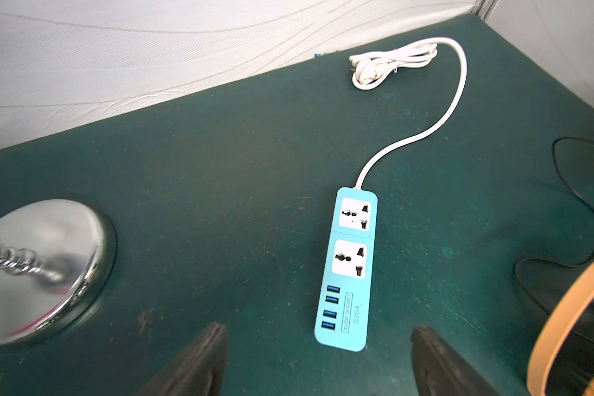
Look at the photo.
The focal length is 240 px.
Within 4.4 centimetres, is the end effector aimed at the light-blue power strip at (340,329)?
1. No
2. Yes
1
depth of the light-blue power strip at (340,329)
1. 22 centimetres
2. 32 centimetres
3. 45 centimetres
1
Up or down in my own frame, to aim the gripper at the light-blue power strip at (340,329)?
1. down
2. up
1
